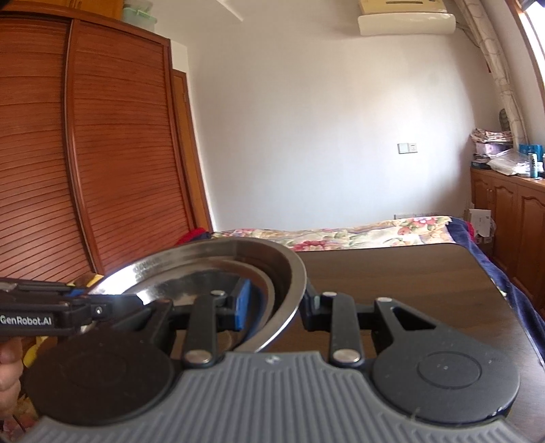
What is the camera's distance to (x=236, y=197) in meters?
2.383

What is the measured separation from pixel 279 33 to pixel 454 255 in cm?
232.7

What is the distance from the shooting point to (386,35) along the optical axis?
1.516 m

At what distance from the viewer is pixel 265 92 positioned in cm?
201.4

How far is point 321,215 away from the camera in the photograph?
7.069ft

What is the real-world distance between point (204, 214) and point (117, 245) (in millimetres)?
1449

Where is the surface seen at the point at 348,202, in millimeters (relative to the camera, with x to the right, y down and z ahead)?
(616, -189, 2047)

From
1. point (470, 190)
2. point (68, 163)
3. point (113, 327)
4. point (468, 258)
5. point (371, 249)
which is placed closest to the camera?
point (113, 327)

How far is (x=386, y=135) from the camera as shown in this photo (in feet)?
5.876

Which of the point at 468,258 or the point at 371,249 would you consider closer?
the point at 468,258

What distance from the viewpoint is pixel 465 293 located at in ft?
0.790

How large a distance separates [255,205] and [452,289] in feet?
7.007

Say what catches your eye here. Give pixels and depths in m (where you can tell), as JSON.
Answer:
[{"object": "large bowl", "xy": [293, 273]}, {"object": "slatted wardrobe", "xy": [102, 153], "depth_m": 0.877}]

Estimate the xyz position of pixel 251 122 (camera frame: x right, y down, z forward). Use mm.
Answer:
(-211, -919, 2132)

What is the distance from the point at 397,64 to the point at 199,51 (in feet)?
6.301

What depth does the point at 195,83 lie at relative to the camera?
219.6 centimetres

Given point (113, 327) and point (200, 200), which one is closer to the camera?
point (113, 327)

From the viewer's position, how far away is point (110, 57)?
830 mm
